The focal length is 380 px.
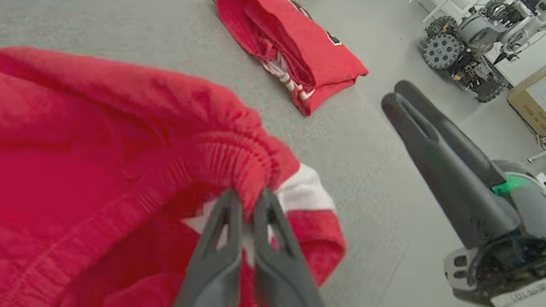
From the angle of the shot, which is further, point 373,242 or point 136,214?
point 373,242

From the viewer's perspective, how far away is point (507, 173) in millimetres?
217

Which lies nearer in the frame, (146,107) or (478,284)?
(146,107)

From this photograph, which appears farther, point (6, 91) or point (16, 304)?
point (6, 91)

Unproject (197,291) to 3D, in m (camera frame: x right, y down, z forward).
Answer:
(-0.014, 0.026, 0.070)

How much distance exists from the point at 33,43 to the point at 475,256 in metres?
0.287

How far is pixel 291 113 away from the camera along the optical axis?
0.404 meters

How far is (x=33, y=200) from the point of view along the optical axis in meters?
0.163

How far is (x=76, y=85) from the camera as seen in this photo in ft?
0.547

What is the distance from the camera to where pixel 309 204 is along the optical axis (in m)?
0.132

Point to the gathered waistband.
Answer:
[246,173]

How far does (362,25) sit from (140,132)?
7.592ft

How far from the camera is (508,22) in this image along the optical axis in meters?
2.599

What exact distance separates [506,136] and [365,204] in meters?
2.874

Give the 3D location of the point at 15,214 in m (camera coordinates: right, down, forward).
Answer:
(-0.115, 0.027, 0.157)

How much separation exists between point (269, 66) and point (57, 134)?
273 millimetres

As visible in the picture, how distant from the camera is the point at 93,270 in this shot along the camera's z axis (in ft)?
0.551

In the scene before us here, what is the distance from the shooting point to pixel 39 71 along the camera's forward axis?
0.171m
